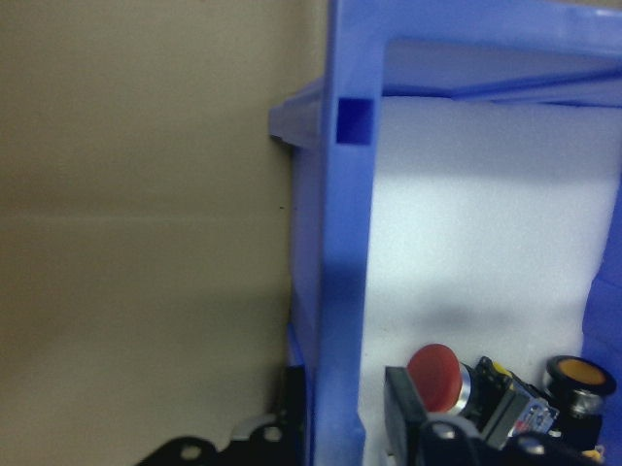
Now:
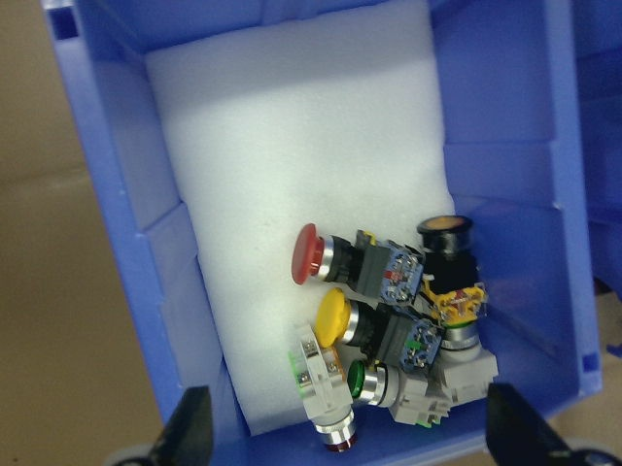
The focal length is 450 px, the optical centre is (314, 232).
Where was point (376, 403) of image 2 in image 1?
out of view
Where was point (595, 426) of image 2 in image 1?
out of view
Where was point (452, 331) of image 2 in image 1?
out of view
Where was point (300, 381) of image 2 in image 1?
out of view
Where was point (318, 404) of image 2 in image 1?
out of view
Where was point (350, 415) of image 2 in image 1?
out of view
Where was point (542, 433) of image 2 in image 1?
on the gripper
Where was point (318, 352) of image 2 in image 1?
out of view
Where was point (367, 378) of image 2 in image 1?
out of view
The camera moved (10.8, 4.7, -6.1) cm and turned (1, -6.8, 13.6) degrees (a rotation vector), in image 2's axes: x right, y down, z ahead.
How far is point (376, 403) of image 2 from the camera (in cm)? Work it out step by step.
In image 1: out of view, so can't triangulate
Depth ≈ 28.5 cm
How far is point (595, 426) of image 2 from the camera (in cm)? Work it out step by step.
In image 1: out of view, so can't triangulate
Depth ≈ 38.3 cm
